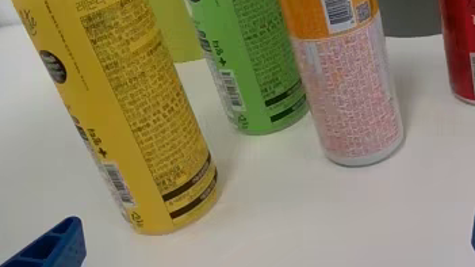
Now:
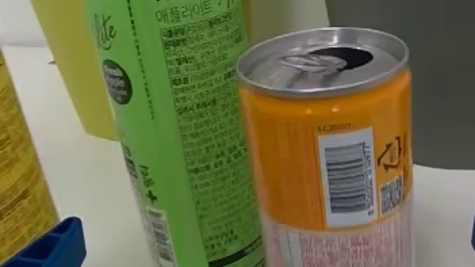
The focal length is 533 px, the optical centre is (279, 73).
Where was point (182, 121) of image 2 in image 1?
[236, 5]
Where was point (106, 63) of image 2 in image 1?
out of view
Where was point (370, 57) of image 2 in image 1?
out of view
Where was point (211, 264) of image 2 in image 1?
[267, 103]
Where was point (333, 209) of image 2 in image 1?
[331, 22]
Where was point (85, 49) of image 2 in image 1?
out of view
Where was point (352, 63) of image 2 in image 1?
out of view
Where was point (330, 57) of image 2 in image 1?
out of view
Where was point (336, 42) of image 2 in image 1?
out of view
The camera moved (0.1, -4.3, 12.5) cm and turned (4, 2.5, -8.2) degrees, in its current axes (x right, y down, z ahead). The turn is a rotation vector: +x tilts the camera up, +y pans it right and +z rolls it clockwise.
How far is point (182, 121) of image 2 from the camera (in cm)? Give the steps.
Same point in image 1: (236, 5)
Lens distortion: small
Corrected for the turn = (236, 5) rotated by (-4, -2.5, 8.2) degrees = (220, 35)
Parallax in y = 35 - 121 = -86 px
Pixels from centre = 35 - 73 = -38 px
Depth = (focal length * move down - pixels from centre * move ahead) / parallax = (533 * (-4.3) - (-38) * 12.5) / (-86) = (-2291.9 - (-475)) / (-86) = -1816.9 / (-86) = 21.1 cm
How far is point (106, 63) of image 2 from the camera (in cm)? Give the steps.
Same point in image 1: out of view, so can't triangulate
Depth by eye ~ 20.8 cm
